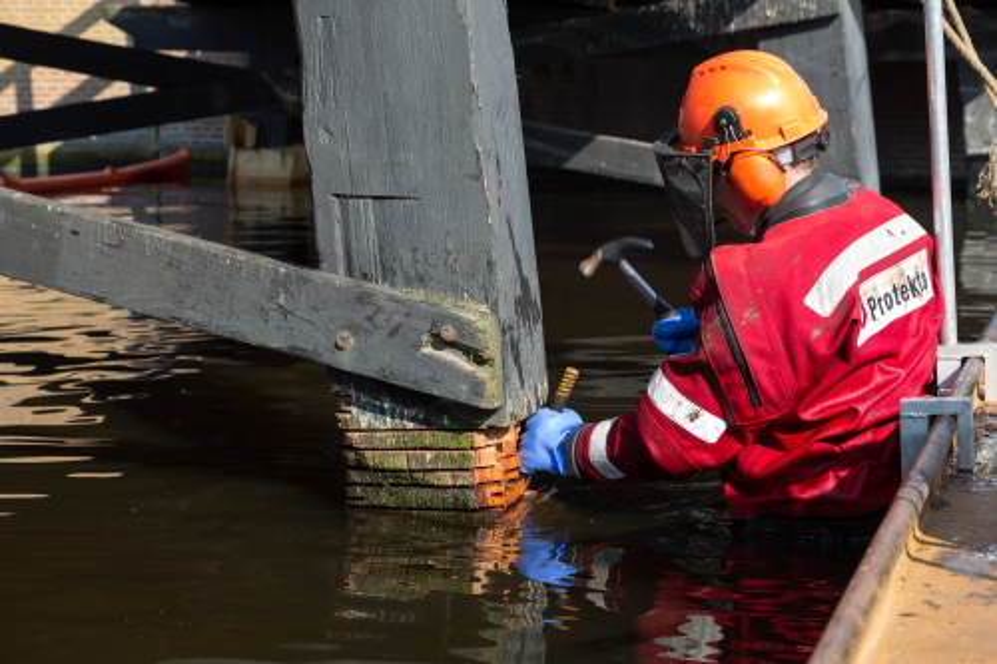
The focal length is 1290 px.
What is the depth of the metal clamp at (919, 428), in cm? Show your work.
Endpoints: (905, 398), (905, 476)
Actual size: about 15.4 cm
Apparent size = 476 - 398 = 78 px
Distance from the camera = focal length * actual size / apparent size = 1290 * 15.4 / 78 = 254.7 cm
